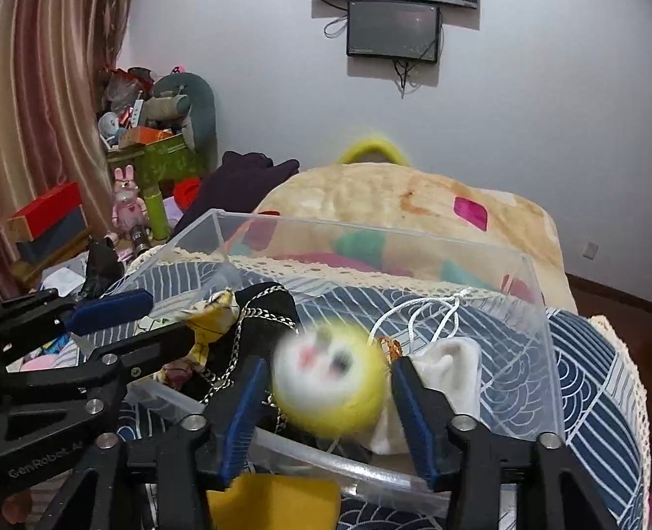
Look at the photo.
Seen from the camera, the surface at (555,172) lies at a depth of one hundred twelve centimetres.
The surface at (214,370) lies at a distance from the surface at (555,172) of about one hundred sixty-one centimetres.
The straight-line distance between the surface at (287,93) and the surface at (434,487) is one hundred sixty-two centimetres.
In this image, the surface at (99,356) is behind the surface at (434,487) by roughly four centimetres.
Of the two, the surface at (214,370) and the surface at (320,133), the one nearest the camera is the surface at (214,370).
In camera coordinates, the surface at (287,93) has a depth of one hundred thirty-seven centimetres.
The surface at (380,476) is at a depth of eight centimetres.
